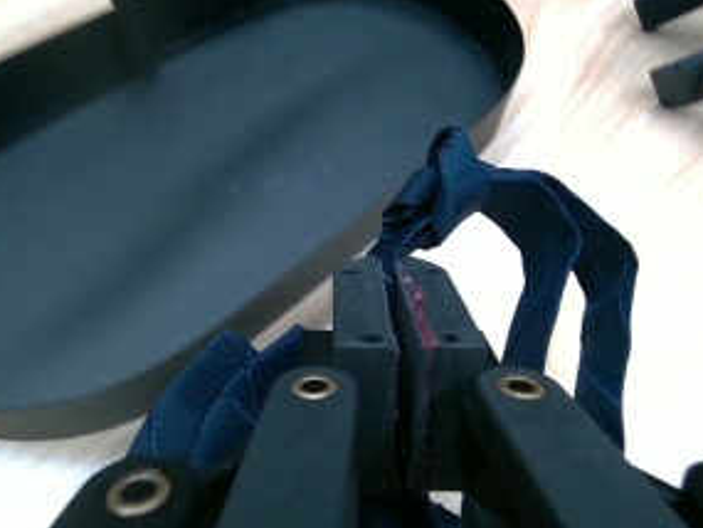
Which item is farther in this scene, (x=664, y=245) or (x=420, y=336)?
(x=664, y=245)

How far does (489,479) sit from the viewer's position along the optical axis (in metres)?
0.07

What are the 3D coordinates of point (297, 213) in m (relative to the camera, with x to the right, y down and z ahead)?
(-0.022, -0.020, 0.216)

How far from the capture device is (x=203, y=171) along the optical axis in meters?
0.22

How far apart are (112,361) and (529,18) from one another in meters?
0.28

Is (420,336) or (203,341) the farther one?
(203,341)

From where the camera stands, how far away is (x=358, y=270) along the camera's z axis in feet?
0.36

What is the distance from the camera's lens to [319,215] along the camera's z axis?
0.22m

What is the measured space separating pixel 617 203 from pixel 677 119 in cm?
7.1

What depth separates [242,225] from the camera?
211 millimetres

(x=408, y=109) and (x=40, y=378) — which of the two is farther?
(x=408, y=109)

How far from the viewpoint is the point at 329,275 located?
198 mm

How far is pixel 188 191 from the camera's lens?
218mm

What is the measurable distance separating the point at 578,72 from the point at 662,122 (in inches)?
1.89

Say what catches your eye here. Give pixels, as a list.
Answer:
- dark blue fabric strap (551,240)

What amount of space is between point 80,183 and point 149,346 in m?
0.08

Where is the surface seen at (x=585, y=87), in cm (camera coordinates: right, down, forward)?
(11.8, -8.9, 27.5)

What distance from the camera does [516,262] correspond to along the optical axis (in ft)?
0.70
